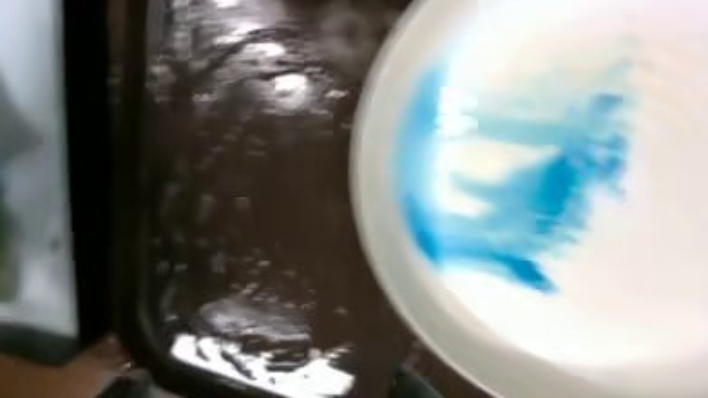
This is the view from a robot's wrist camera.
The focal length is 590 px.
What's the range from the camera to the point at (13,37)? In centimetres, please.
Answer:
approx. 33.4 centimetres
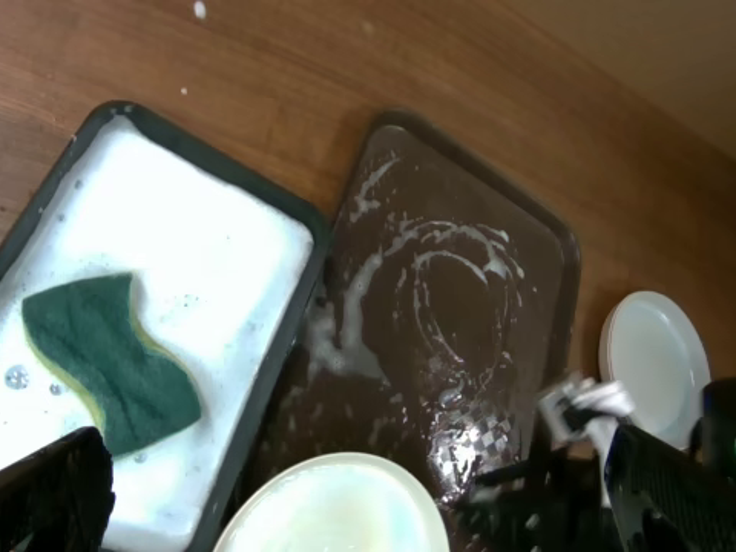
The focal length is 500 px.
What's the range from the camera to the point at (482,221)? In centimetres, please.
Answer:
approx. 51.9 centimetres
